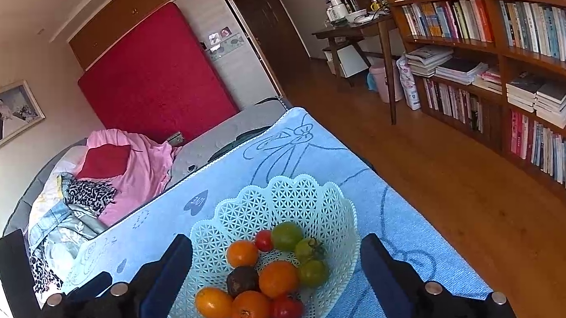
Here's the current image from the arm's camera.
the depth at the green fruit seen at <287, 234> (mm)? approximately 261 mm
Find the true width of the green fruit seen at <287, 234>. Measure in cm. approximately 3.4 cm
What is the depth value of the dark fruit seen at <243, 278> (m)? approximately 0.232 m
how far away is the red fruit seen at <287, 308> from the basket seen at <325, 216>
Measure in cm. approximately 10.6 cm
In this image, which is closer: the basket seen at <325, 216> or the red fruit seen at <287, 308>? the red fruit
